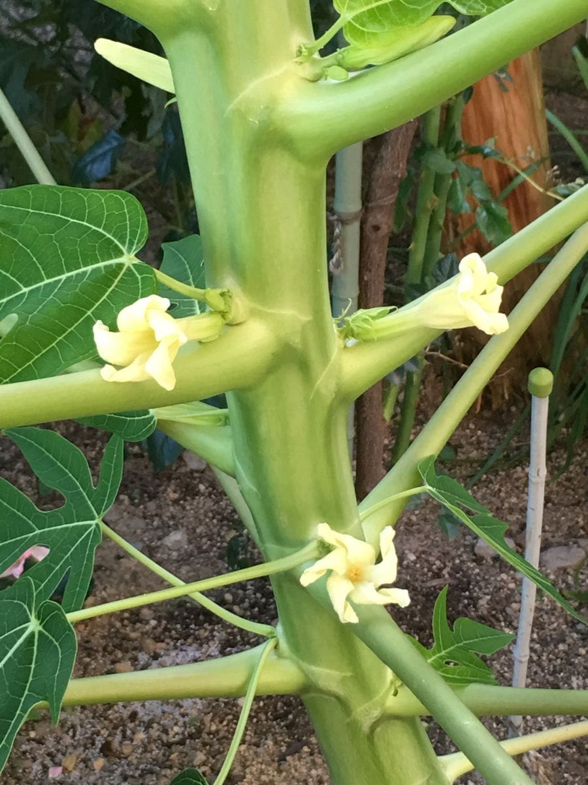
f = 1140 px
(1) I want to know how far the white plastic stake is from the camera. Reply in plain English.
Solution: Looks like 1.117 m.
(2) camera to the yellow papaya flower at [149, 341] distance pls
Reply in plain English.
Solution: Close to 0.598 m.
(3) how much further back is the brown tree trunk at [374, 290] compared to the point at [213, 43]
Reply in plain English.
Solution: The brown tree trunk at [374, 290] sits 0.622 m further back.
